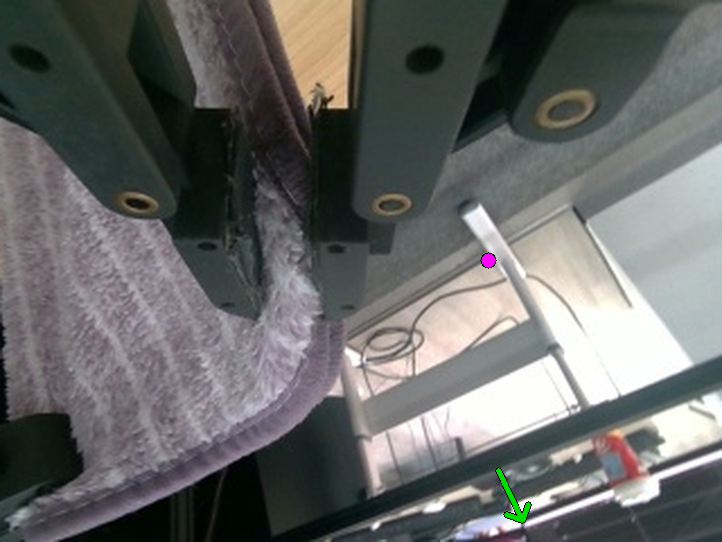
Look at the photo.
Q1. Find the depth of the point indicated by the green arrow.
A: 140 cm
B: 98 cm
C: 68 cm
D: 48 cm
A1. A

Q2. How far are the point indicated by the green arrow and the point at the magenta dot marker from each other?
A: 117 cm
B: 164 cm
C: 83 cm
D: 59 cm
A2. C

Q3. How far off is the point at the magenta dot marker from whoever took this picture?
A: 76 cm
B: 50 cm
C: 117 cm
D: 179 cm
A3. D

